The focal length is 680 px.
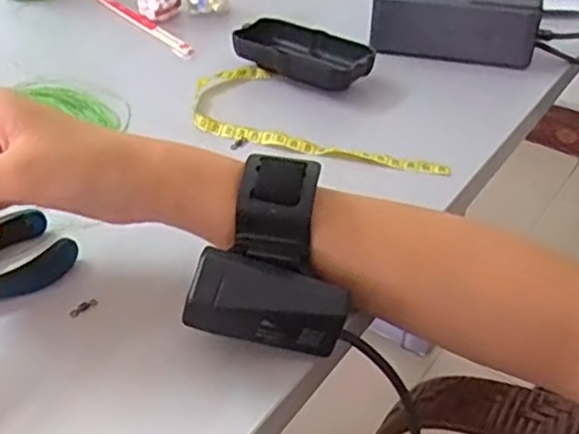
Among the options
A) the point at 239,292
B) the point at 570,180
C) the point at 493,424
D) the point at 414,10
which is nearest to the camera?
the point at 239,292

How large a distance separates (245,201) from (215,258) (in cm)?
3.1

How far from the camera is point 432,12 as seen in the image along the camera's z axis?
1.711 ft

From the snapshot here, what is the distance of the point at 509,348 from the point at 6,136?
0.818ft

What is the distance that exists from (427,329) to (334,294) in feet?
0.18

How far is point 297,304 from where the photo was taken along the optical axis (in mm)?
298

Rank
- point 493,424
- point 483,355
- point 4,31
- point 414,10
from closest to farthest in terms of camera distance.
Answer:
point 483,355 → point 493,424 → point 414,10 → point 4,31

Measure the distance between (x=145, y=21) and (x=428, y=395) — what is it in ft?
1.27

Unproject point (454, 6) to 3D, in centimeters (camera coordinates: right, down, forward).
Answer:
(12.4, -15.7, 51.5)

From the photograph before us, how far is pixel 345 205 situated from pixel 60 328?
152 mm

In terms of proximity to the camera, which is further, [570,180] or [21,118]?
[570,180]

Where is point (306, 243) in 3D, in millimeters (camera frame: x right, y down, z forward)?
(8, 12, 317)

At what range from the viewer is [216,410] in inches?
12.10

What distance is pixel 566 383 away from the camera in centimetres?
31.6

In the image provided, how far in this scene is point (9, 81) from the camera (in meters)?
0.53

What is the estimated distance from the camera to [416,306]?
323 mm

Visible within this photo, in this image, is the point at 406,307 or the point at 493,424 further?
the point at 493,424

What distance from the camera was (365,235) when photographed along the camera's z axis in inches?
12.63

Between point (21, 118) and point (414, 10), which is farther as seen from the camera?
point (414, 10)

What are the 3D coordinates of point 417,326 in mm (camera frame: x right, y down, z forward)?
(61, 52, 329)

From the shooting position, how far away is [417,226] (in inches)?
12.95

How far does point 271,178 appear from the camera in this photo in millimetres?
315

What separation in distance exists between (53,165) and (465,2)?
349mm
